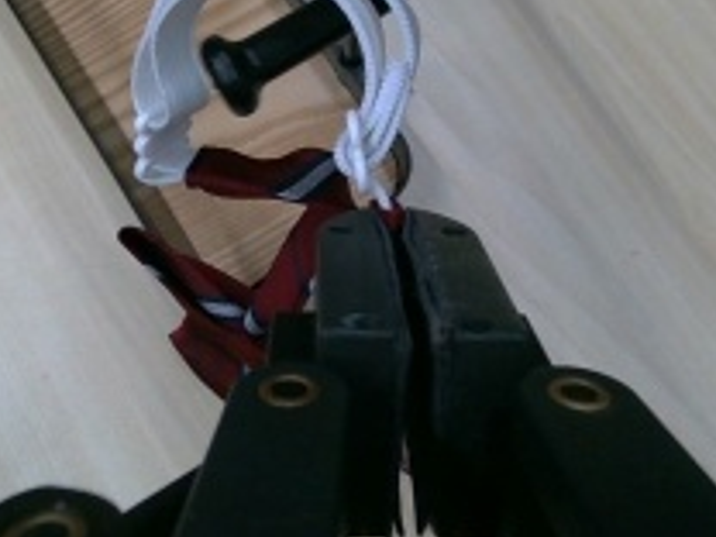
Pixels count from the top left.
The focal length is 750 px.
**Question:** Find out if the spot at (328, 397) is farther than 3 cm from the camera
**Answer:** yes

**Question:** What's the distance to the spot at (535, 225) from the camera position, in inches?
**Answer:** 12.1 in

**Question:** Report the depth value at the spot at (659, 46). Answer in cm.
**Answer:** 32.0 cm

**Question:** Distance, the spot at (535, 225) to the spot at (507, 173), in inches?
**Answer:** 0.9 in

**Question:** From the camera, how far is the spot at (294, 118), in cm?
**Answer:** 29.7 cm

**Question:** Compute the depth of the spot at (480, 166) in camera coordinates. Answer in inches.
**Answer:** 12.2 in

